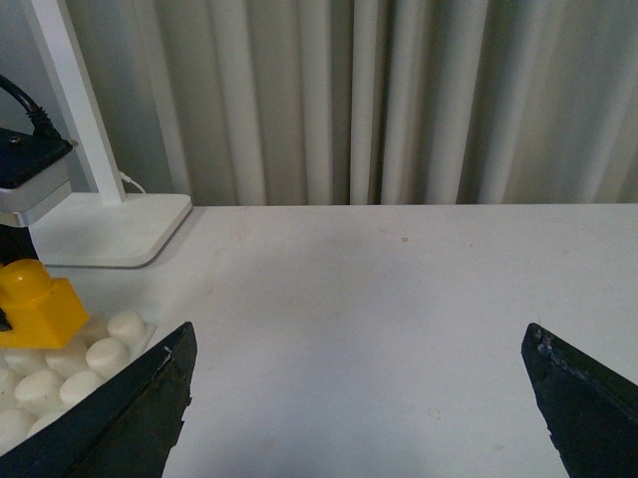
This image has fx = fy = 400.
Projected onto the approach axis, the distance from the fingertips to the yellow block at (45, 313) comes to 0.10 m.
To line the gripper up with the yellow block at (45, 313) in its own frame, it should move 0.17 m to the left and 0.08 m down.
